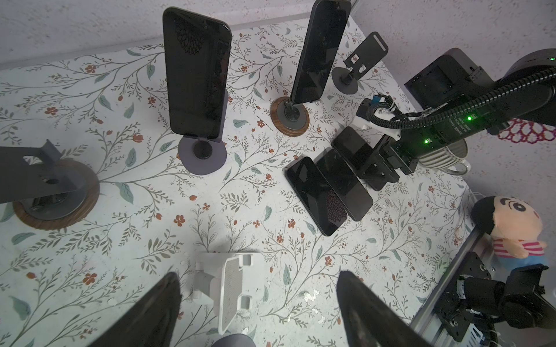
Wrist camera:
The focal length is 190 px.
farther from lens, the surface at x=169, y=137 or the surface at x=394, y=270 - The surface at x=394, y=270
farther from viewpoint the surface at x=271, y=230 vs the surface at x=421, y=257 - The surface at x=421, y=257
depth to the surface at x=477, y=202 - 52.1 cm
